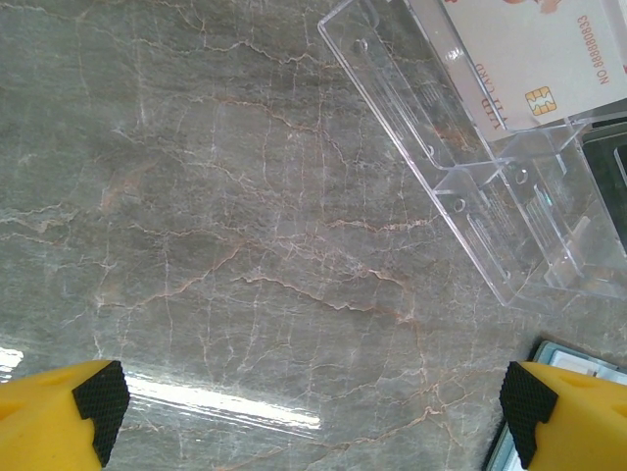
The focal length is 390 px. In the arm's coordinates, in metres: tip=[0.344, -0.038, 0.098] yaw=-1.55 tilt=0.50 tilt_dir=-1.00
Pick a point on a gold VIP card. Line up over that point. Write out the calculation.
Gold VIP card: at (550, 64)
Spot straight below the gripper: (232, 281)
Offset right in the picture ≈ 0.116 m
Offset up in the picture ≈ 0.087 m
Picture right, in the arm's axes = (cos(yaw), sin(yaw)) = (cos(-1.55), sin(-1.55)) = (0.021, -1.000)
Picture up, in the arm's axes = (-sin(yaw), cos(yaw)) = (1.000, 0.021)
Move = offset right · picture right + offset up · picture up = 0.116 · (0.021, -1.000) + 0.087 · (1.000, 0.021) = (0.089, -0.114) m
Target = tip + move = (0.344, -0.038) + (0.089, -0.114) = (0.433, -0.152) m
Distance to move = √(0.089² + (-0.114)²) = 0.145 m
Lined up before moving (within 0.02 m)? 0.145 ≥ 0.02, so no
